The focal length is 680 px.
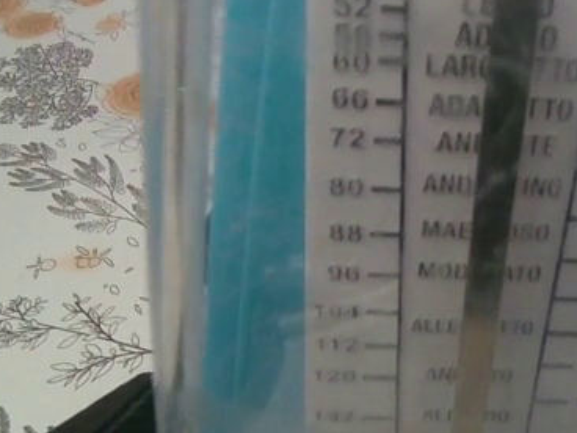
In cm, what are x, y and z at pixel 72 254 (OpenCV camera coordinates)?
(-8.0, 1.4, 28.1)

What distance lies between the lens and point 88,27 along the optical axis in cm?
40.8

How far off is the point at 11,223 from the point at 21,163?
3.8 centimetres

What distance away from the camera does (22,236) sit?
0.956ft

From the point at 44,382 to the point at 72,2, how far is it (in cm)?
26.9

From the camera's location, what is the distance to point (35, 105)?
1.170 ft

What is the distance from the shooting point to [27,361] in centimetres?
24.8

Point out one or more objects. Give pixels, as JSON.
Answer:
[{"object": "metronome", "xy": [500, 187]}]

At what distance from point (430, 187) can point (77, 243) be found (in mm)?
245

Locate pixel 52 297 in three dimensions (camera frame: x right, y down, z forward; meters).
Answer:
(-0.082, 0.028, 0.268)

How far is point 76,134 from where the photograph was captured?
33.7 cm

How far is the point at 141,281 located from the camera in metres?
0.268

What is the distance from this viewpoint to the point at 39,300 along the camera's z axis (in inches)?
10.50

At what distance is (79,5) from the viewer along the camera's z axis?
0.430 meters
